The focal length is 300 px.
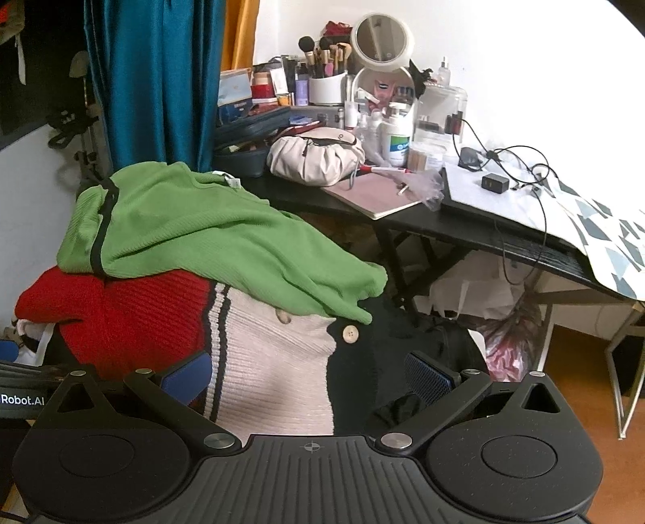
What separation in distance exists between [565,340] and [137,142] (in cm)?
187.3

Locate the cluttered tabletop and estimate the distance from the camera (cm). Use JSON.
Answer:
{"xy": [463, 231], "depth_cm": 54.0}

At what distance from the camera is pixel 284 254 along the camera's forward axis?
1.115ft

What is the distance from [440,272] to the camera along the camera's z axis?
2.187 feet

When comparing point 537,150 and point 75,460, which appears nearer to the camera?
point 75,460

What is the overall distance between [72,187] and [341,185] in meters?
1.744

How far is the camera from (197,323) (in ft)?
0.811

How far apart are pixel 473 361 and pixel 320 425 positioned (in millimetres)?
383

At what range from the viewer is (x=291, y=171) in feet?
2.135

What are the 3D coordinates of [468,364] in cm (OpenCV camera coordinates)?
(30.9, 15.8, 51.4)

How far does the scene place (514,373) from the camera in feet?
2.602

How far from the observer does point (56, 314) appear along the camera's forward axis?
0.264 m

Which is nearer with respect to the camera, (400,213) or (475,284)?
(400,213)

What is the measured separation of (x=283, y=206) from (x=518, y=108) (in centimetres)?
85.3

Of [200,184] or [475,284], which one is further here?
[475,284]

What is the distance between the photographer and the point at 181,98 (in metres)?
0.536

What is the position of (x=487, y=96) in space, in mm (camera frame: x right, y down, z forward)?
(582, -600, 720)

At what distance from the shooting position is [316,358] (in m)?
0.335
